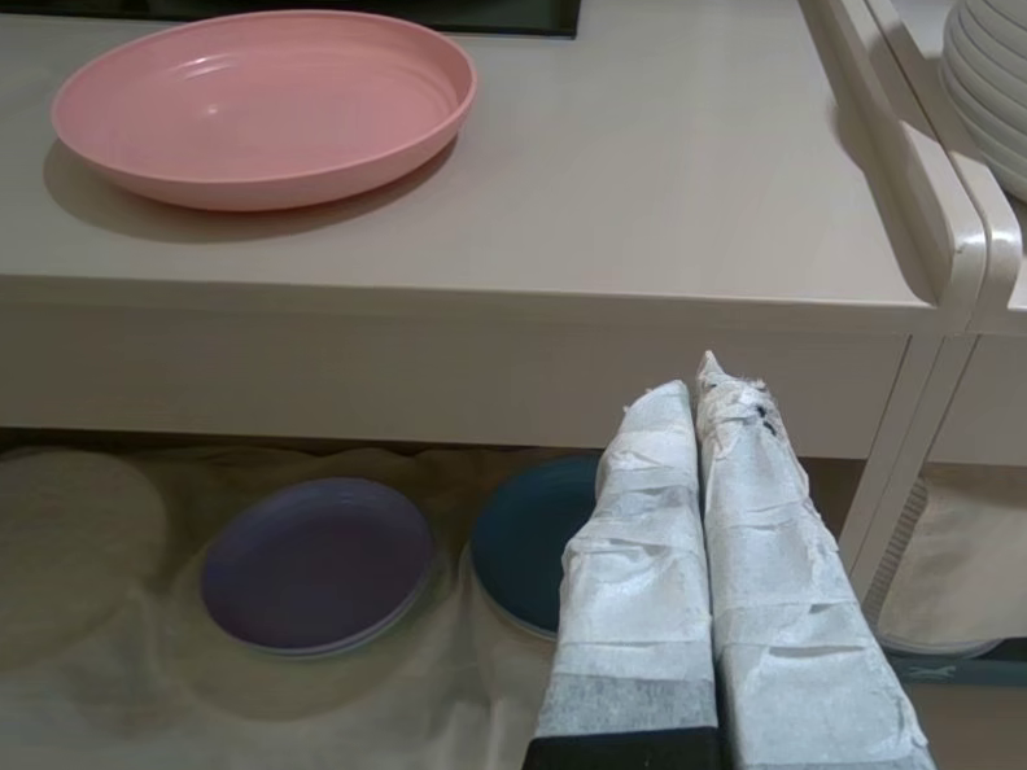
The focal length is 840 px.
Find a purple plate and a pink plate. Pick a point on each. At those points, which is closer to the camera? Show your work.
Purple plate: at (319, 559), depth: about 75.0 cm
Pink plate: at (250, 112), depth: about 43.5 cm
Compare the depths: 43.5 < 75.0
Answer: pink plate
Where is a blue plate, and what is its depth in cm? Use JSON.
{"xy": [538, 507], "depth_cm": 77.6}
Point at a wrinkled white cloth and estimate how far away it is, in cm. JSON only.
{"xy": [43, 686], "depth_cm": 67.1}
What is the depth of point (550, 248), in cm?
36.2
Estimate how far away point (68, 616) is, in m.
0.708
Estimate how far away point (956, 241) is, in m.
0.339
